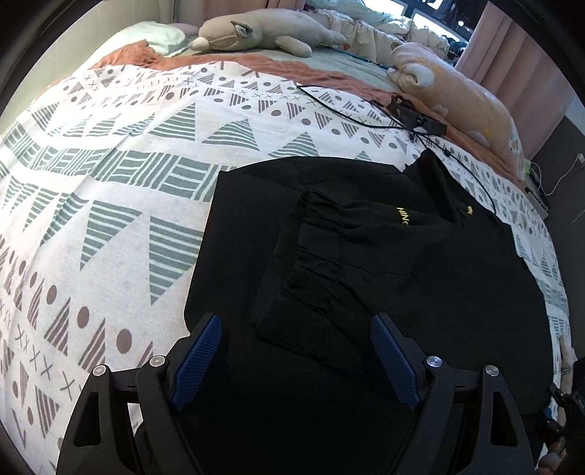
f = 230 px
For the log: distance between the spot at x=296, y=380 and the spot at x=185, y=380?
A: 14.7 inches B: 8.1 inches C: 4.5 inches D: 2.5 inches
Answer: D: 2.5 inches
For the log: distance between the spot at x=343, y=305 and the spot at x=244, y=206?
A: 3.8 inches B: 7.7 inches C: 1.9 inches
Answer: A: 3.8 inches
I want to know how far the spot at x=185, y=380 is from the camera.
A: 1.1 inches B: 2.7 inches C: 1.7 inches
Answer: B: 2.7 inches
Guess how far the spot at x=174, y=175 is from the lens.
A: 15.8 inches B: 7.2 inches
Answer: B: 7.2 inches
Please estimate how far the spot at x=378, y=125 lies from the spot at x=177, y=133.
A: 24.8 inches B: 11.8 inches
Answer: B: 11.8 inches
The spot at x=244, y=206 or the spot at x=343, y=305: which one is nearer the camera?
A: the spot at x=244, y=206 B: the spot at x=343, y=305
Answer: B: the spot at x=343, y=305
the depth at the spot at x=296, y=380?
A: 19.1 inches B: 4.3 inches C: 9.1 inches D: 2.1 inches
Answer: B: 4.3 inches
